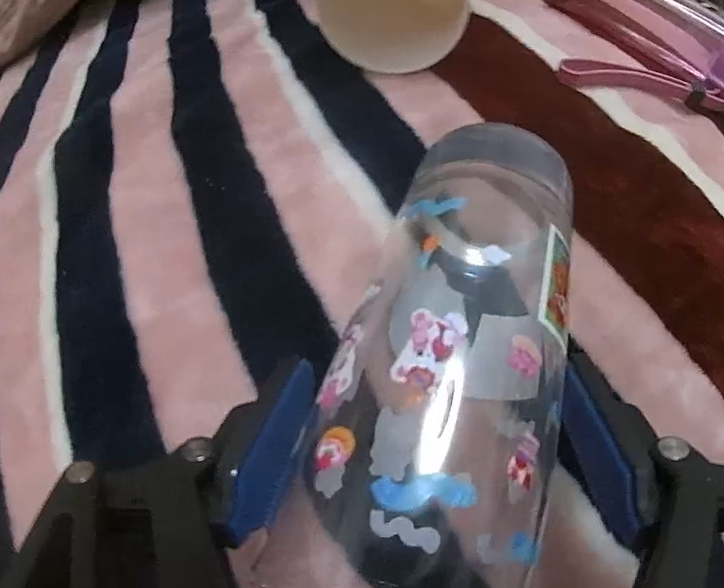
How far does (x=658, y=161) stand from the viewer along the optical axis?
0.570 ft

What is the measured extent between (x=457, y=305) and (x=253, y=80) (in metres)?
0.188

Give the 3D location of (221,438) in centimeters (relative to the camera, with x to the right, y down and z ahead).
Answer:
(-3.0, 3.0, 8.6)

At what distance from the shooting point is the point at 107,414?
12.4 centimetres

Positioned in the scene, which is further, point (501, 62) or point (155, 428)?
point (501, 62)

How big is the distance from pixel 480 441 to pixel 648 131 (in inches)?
7.99

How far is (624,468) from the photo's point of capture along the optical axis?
68 mm

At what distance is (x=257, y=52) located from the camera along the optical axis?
0.233 meters

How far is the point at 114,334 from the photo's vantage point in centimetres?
13.9

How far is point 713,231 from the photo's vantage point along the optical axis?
0.498 feet

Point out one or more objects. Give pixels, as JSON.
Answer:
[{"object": "clear sticker-covered cup", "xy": [444, 393]}]

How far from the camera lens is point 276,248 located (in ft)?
0.528

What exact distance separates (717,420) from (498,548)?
112 millimetres

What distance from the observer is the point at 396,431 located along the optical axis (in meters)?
0.080

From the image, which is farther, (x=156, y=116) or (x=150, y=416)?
(x=156, y=116)

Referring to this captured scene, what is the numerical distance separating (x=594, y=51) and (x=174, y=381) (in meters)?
0.304

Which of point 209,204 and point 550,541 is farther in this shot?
point 209,204

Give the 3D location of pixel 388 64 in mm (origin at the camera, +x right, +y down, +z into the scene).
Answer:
(11, -120, 209)
